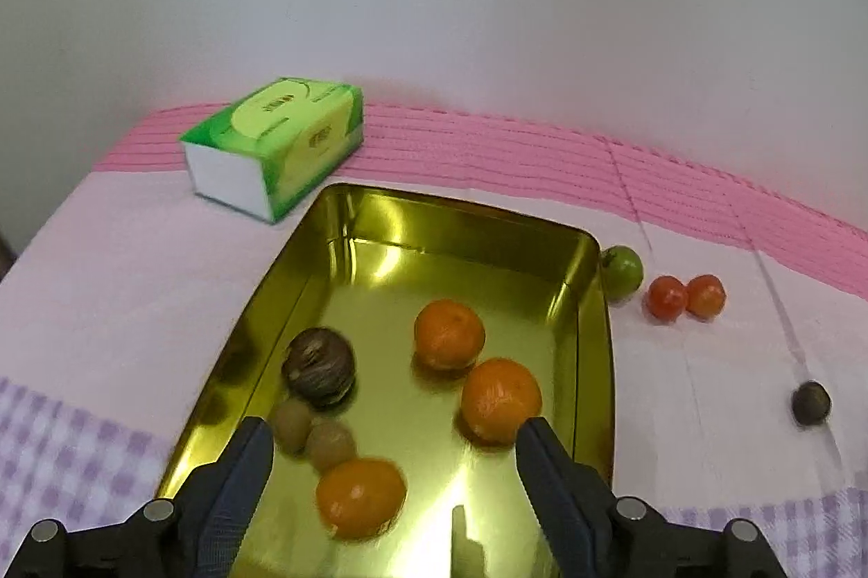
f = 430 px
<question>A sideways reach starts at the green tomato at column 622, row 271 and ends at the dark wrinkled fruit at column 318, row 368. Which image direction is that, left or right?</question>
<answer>Left.</answer>
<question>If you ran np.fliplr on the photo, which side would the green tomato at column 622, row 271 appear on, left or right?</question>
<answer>Left.</answer>
